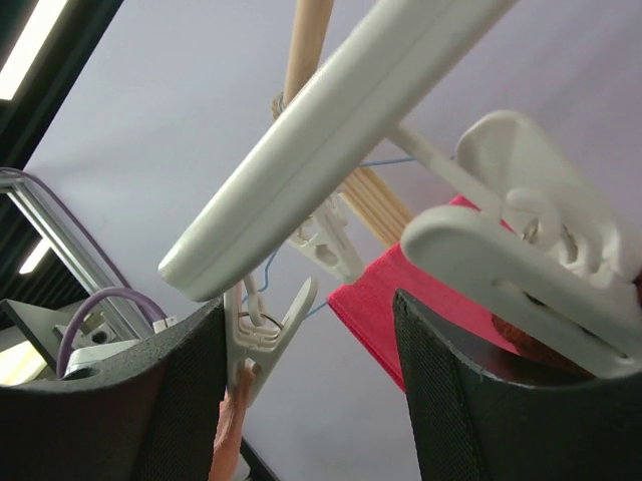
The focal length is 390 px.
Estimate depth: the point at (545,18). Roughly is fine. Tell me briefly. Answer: Around 455 millimetres.
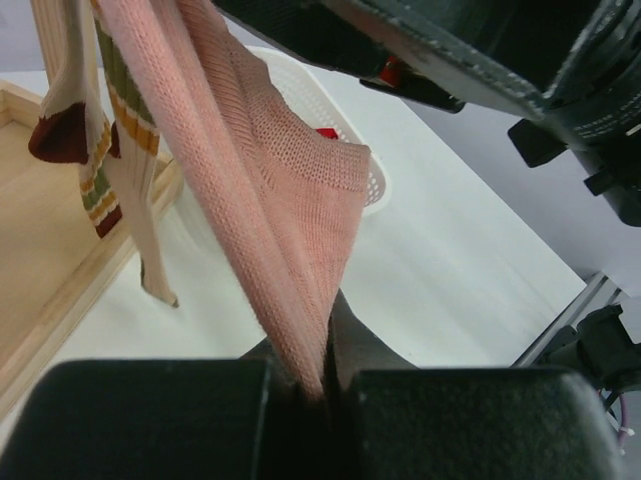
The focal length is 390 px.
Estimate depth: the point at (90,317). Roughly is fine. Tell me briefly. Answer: Around 383 millimetres.
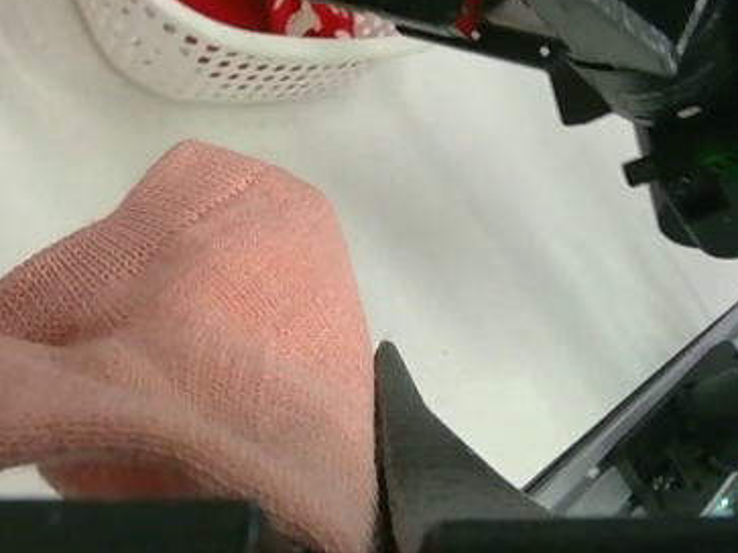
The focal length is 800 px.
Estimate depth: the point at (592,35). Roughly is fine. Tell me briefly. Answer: Around 140 millimetres.
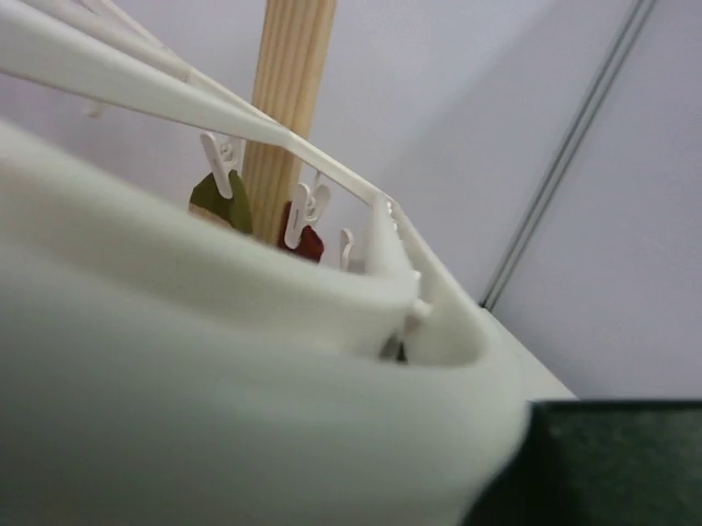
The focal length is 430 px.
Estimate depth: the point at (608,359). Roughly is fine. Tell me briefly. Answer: Around 811 millimetres.
